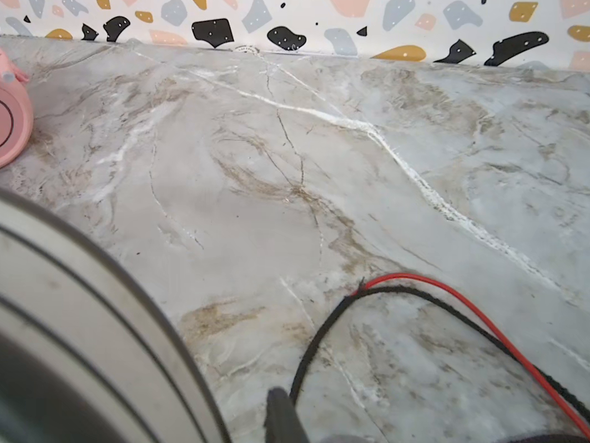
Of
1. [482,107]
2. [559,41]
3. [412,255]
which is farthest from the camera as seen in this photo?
[559,41]

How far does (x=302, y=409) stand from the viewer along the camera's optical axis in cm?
22.0

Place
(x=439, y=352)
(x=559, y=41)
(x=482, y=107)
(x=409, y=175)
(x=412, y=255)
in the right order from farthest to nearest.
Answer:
(x=559, y=41), (x=482, y=107), (x=409, y=175), (x=412, y=255), (x=439, y=352)

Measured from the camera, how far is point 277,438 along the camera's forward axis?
78mm

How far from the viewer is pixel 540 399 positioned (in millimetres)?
232

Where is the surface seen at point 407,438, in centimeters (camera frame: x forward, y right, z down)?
(21.6, 5.6, 10.5)

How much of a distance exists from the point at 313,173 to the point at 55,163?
0.25m

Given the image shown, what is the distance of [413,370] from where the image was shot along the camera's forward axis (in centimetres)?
23.7

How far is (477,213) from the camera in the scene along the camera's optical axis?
306 mm

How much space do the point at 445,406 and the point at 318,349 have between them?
7.1cm

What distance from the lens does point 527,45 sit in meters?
0.43

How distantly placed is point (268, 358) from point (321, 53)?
1.211 ft

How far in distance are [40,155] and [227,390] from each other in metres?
0.29

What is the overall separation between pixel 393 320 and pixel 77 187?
27.8 centimetres

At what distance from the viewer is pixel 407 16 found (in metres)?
0.43

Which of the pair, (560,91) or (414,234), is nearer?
(414,234)

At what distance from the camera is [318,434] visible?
214mm

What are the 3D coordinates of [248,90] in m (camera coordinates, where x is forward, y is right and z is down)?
(0.399, -0.053, -0.135)

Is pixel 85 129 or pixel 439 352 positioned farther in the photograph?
pixel 85 129

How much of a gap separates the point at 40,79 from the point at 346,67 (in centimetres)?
37.5

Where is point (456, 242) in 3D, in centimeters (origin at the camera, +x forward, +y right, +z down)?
(28.9, 11.0, 1.2)

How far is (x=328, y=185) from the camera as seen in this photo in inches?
12.57

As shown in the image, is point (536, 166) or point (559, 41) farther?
point (559, 41)
